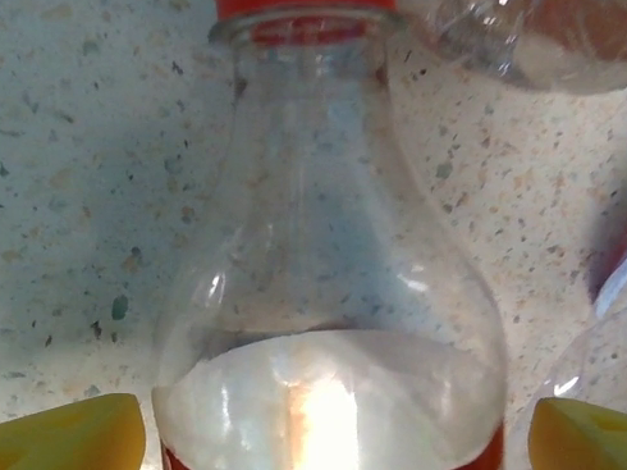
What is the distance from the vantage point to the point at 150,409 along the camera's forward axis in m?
0.12

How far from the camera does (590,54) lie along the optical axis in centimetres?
8.8

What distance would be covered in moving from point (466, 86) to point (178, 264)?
8.4cm

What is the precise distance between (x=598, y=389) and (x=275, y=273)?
4.40 inches

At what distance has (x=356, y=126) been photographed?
120 mm

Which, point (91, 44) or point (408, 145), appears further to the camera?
point (408, 145)

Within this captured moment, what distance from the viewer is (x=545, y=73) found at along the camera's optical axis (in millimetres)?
98

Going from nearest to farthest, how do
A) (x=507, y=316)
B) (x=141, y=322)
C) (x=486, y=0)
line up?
(x=486, y=0) < (x=141, y=322) < (x=507, y=316)

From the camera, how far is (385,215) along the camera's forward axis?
0.411 ft

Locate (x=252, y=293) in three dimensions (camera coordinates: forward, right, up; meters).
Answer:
(0.117, -0.014, -0.014)

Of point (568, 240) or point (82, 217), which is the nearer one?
point (82, 217)

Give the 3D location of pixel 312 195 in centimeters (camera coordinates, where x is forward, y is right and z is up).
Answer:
(11.9, 0.0, 0.9)

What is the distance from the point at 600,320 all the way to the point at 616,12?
0.10m

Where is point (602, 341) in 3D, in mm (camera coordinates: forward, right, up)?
(151, 90, -33)

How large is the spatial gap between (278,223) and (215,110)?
1.14 inches

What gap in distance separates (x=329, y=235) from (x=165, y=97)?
48 millimetres

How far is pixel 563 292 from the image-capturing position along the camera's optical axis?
14.4cm

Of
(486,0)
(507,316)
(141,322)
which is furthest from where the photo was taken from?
(507,316)

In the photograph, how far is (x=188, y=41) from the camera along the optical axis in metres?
0.11

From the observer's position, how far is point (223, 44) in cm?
10.9

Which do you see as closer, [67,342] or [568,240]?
[67,342]

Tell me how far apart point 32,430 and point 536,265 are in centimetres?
12.6

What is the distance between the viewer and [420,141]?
125 mm
